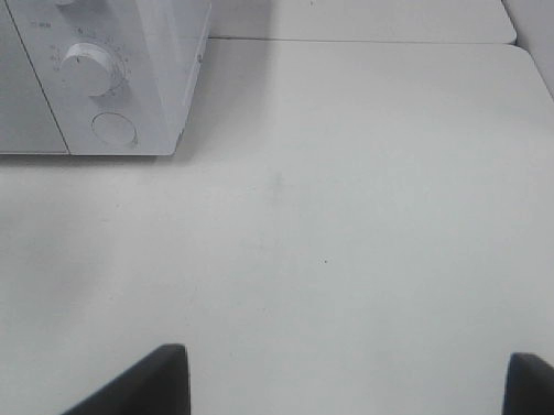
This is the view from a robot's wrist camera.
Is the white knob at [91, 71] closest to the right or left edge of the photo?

Left.

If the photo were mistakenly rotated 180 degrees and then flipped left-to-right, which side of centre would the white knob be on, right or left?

Left.

